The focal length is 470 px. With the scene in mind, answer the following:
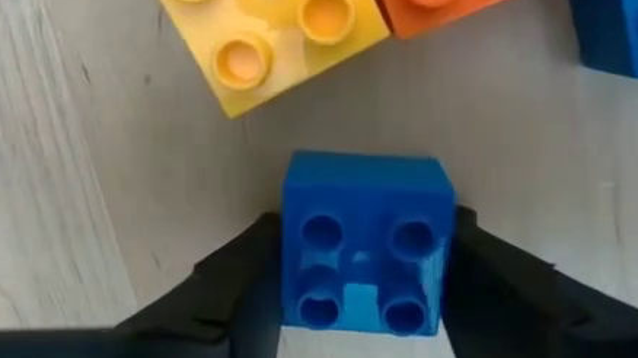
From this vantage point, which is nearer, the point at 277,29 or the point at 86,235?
the point at 277,29

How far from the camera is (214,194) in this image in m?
0.102

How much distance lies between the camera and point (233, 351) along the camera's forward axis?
0.218 ft

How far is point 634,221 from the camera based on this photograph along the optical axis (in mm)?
96

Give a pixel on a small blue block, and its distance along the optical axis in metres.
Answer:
(364, 262), 0.088 metres

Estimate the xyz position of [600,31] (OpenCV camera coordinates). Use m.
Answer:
(0.046, -0.024, 0.077)

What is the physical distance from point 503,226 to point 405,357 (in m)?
0.039

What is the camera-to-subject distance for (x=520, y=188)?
96mm

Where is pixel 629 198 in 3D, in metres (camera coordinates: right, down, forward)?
(0.062, 0.004, 0.095)

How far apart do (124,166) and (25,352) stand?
2.81 inches

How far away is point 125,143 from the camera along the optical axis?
9.9cm

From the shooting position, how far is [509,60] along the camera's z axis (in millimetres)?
87

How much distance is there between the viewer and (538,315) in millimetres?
67

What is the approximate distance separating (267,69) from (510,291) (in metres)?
0.050

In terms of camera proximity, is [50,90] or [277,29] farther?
[50,90]

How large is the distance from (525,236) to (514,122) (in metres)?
0.025

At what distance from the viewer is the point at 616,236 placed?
98 mm
